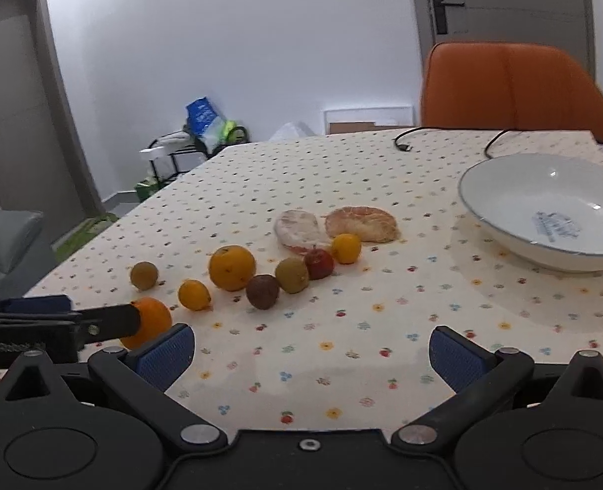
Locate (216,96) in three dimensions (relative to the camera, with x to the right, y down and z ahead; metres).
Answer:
(-0.504, -0.869, 2.025)

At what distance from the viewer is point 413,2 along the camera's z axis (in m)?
1.388

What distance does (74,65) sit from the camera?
7.178 feet

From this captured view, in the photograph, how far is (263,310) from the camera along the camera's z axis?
275mm

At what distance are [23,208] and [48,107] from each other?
78.1cm

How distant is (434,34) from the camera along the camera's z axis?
1.439 metres

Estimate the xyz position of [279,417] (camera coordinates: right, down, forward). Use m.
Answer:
(-0.013, 0.096, 0.191)

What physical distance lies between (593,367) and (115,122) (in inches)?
113.64

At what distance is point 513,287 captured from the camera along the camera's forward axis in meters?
0.243

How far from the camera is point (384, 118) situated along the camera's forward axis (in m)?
1.737

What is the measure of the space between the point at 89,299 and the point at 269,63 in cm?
180.1

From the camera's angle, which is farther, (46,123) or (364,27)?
(46,123)

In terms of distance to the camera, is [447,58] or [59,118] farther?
[59,118]

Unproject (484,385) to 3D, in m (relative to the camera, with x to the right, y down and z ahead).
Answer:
(0.040, 0.031, 0.070)

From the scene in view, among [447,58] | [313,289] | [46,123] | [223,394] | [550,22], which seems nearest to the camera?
[223,394]

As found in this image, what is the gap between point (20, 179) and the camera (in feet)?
6.641

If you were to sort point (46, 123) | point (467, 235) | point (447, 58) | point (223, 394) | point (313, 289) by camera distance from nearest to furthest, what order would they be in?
point (223, 394), point (313, 289), point (467, 235), point (447, 58), point (46, 123)

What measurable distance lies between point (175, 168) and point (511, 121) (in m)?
2.151

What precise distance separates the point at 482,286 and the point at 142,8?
247.5 cm

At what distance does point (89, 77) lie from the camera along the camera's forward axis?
2.250 meters

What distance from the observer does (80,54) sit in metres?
2.167

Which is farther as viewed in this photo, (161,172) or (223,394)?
(161,172)

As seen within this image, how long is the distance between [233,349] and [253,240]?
0.150m
